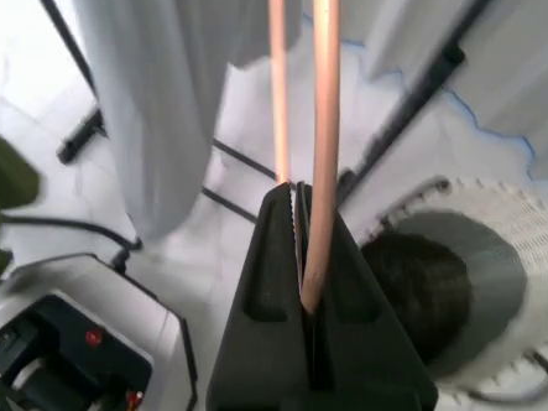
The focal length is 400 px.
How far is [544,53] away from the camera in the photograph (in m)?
1.000

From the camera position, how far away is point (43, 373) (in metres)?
0.755

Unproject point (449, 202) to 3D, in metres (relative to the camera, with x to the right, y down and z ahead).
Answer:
(0.344, -0.007, 0.792)

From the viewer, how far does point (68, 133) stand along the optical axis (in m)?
1.166

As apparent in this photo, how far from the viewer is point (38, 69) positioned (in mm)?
1215

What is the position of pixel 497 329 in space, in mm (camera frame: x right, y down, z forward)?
(466, 258, 839)

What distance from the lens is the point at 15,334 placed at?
0.760 m

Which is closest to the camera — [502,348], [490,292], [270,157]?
[502,348]

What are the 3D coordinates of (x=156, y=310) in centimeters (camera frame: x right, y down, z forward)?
(-24.5, 21.7, 82.6)

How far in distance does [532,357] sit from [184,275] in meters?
0.782

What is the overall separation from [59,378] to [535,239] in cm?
97.6

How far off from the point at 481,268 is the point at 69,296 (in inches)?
36.18

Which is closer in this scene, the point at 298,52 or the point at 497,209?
the point at 497,209

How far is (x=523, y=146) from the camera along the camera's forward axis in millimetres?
1320

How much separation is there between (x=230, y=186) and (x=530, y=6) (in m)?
0.856

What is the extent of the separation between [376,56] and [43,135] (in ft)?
3.359

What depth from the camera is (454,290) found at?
1.030m

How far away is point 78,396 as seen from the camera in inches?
29.30

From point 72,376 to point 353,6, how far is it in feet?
4.003

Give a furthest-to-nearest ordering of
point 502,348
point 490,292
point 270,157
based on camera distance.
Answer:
point 270,157 > point 490,292 > point 502,348

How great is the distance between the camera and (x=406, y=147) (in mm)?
1264

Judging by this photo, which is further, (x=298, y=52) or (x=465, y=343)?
(x=298, y=52)

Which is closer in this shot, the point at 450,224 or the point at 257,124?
the point at 450,224
